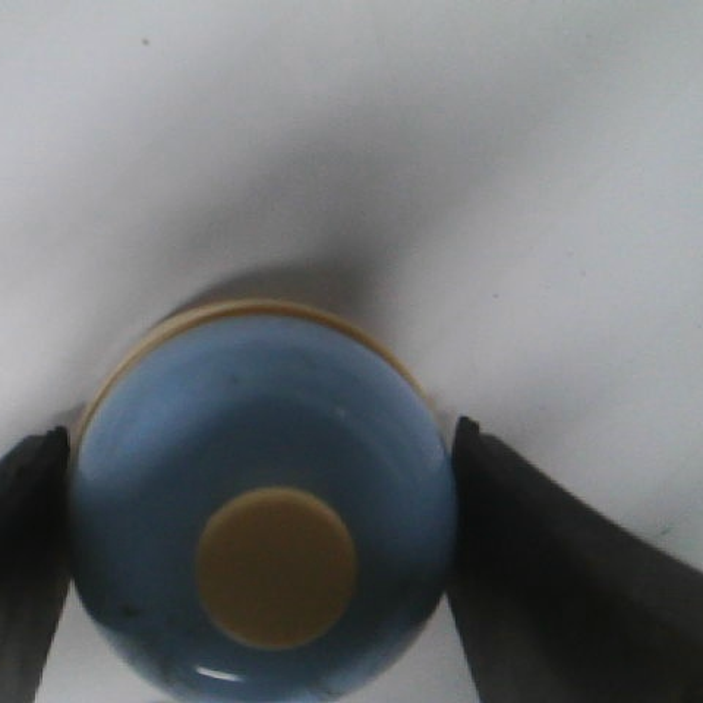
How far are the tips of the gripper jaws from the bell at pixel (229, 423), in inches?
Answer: It measures 1.4 inches.
